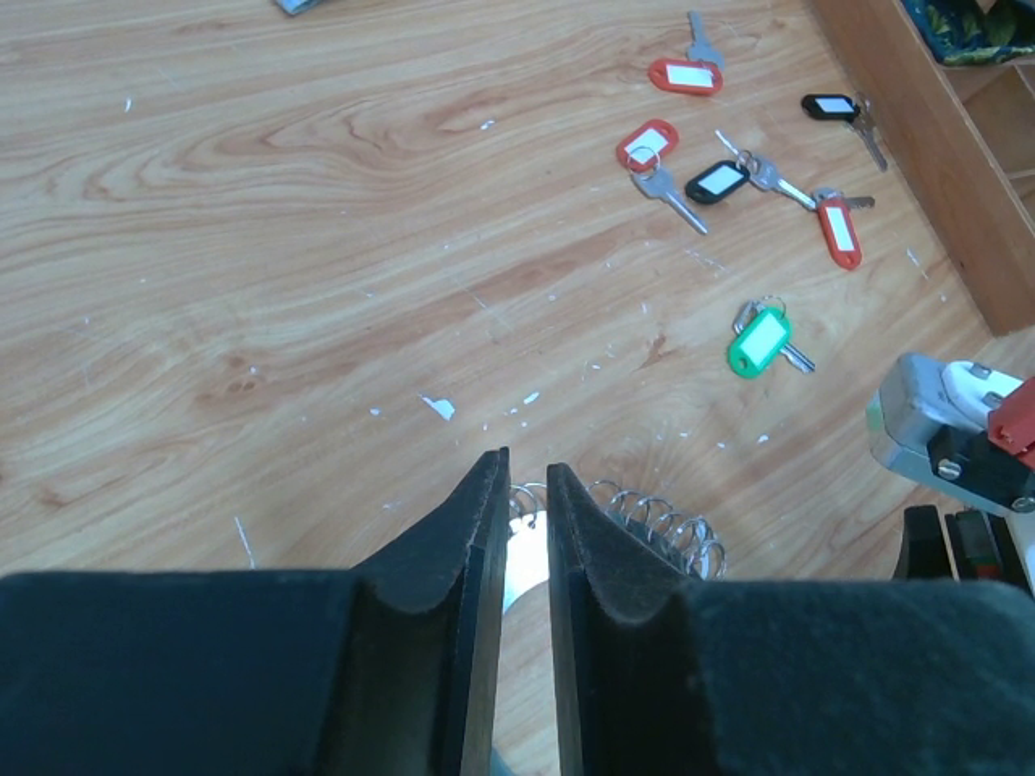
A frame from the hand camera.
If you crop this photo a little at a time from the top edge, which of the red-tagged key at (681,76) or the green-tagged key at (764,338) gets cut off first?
the red-tagged key
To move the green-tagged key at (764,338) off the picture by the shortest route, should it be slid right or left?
right
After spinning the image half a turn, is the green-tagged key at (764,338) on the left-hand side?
yes
